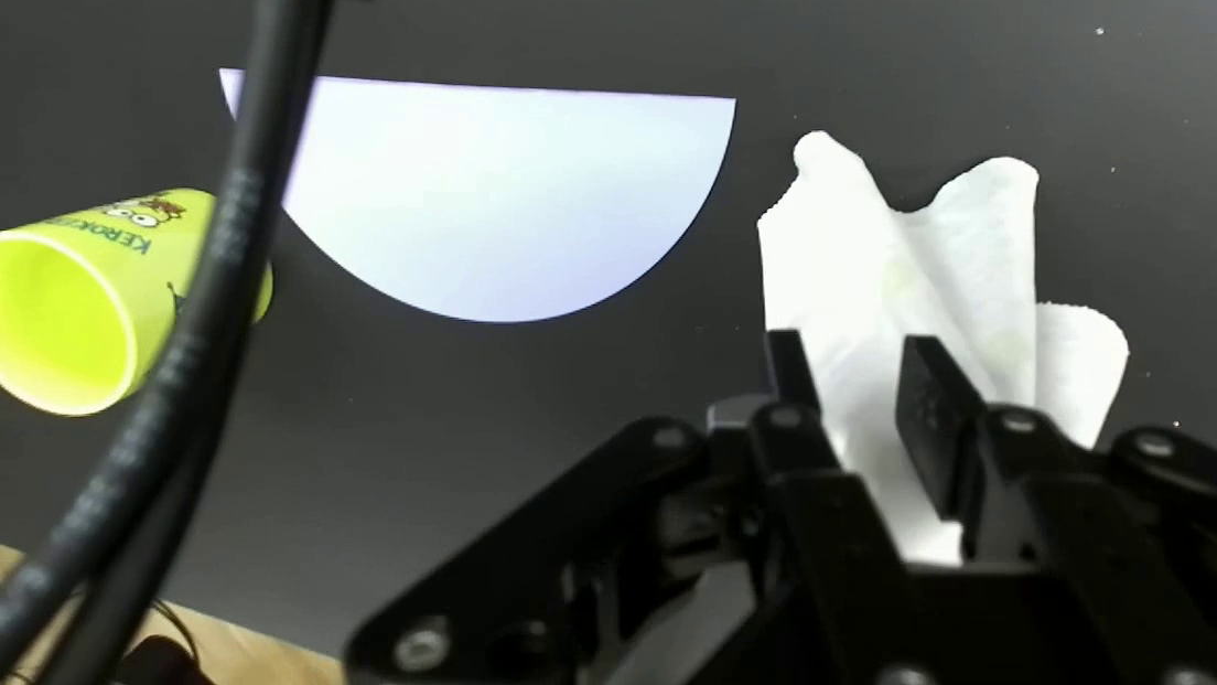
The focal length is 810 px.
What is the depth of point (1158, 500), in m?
0.114
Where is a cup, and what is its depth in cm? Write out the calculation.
Pixel: (100, 263)
Edges: (107, 205), (107, 406)
Span in the image = 406 − 205 = 201 px
Real span ≈ 9.3 cm
Distance = focal length × real span / span in the image = 810 × 9.3 / 201 = 37.5 cm
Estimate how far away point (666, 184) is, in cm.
39.2
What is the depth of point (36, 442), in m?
0.506
